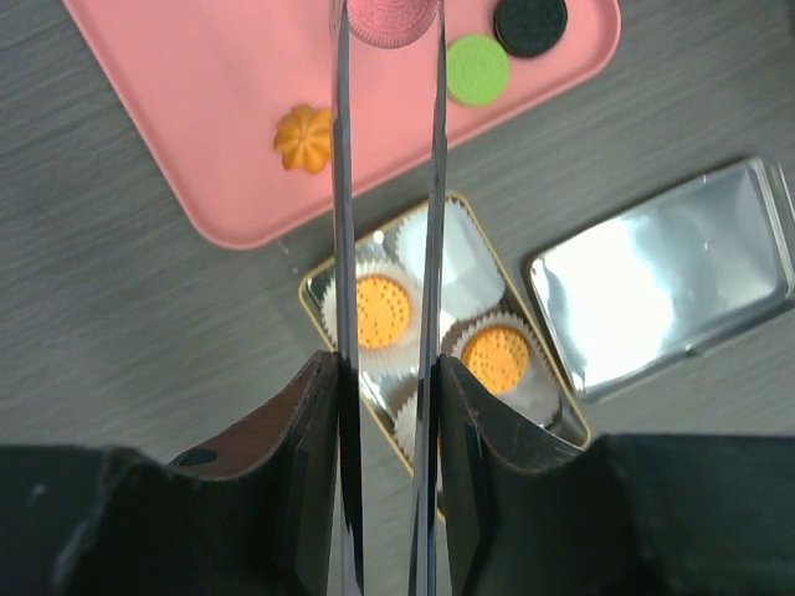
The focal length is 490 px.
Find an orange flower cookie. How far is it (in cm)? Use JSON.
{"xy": [304, 137], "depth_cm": 30.5}
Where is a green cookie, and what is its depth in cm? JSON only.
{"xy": [477, 68], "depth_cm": 31.1}
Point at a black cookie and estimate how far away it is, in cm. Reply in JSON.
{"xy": [531, 21], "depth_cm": 30.5}
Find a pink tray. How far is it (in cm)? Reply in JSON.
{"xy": [186, 87], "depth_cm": 30.5}
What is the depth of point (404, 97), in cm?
31.7
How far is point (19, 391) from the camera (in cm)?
32.8
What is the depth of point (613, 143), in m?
0.337
